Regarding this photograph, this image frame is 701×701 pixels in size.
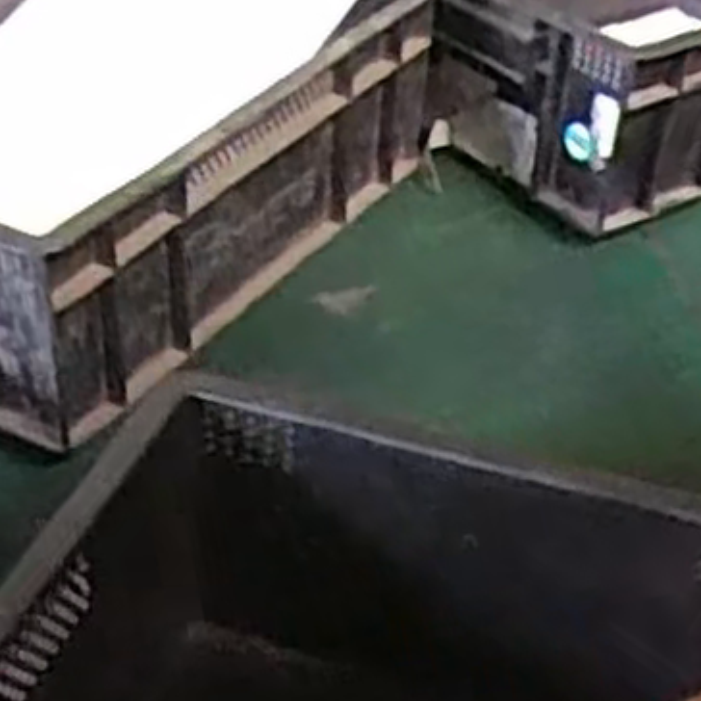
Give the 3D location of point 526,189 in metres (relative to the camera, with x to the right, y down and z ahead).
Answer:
(0.104, -0.094, 0.852)

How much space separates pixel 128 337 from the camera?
2.149ft

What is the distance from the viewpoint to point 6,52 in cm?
81.5

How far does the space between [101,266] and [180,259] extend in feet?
0.225

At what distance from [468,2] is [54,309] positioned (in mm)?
354

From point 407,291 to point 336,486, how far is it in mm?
272

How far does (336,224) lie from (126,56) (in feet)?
0.563

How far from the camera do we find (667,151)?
82.2cm

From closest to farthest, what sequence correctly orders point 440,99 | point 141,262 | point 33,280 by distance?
point 33,280 → point 141,262 → point 440,99

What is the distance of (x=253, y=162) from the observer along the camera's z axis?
691 millimetres

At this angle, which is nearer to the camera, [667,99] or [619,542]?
[619,542]

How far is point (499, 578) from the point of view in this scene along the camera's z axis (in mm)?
507

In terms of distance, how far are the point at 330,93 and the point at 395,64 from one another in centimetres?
6.0

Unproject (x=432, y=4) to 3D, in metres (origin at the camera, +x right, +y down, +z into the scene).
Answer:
(0.044, -0.186, 0.784)

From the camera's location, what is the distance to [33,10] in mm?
830

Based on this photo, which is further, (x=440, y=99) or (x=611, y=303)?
(x=440, y=99)

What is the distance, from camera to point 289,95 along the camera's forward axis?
69.2 cm

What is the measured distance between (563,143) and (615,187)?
0.129 ft

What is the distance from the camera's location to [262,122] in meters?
0.681

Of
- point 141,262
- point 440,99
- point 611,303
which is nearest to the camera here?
point 141,262

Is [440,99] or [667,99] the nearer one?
[667,99]

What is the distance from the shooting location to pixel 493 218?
827 mm

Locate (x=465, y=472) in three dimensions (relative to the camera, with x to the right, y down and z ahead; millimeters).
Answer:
(39, 42, 482)
